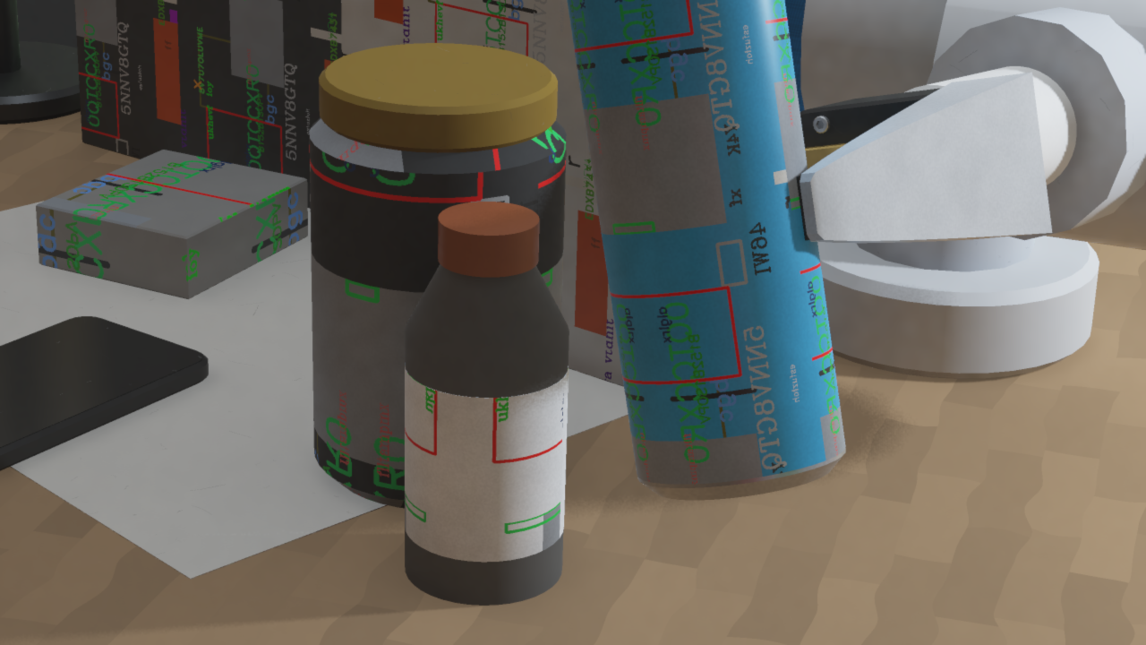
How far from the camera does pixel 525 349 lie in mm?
695

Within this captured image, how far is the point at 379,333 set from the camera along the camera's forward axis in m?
0.75

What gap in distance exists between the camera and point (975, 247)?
0.90 metres

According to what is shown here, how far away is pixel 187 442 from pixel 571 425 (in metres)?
0.14

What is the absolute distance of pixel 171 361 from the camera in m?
0.87

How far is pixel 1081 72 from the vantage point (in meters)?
0.74

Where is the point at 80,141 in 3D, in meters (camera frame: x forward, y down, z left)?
(1.132, -0.087, 0.236)

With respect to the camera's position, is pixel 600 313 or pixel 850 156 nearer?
pixel 850 156

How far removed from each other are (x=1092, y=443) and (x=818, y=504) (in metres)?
0.12

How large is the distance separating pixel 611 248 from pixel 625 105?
3.7cm

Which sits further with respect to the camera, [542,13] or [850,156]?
[542,13]

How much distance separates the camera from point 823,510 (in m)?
0.79

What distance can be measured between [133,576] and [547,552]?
0.422 ft

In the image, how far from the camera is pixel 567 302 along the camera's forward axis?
2.895 feet

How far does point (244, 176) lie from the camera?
39.64 inches

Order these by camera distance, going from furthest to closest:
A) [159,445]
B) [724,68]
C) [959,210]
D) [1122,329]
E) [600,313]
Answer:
[1122,329] > [600,313] > [159,445] > [959,210] > [724,68]

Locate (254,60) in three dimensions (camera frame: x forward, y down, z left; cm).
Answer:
(104.3, -11.5, 14.0)
